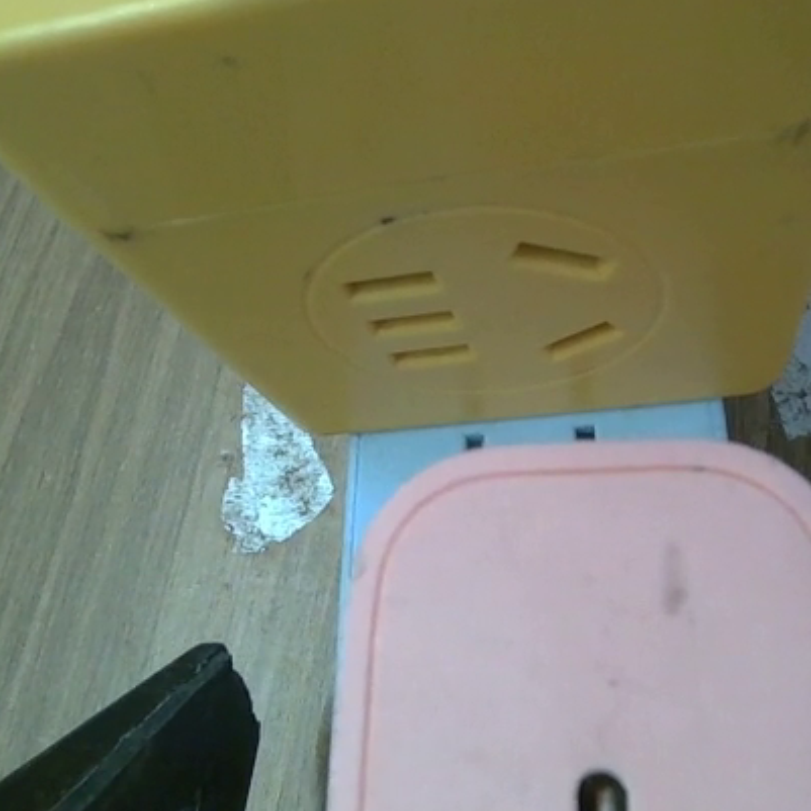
<question>How far do I shift left or right to line up with the pink charger in metres?</question>
<answer>0.005 m right</answer>
<question>In the wrist cam view, is the pink charger up or down from where the gripper points, and by how much in metres?</question>
<answer>0.043 m up</answer>
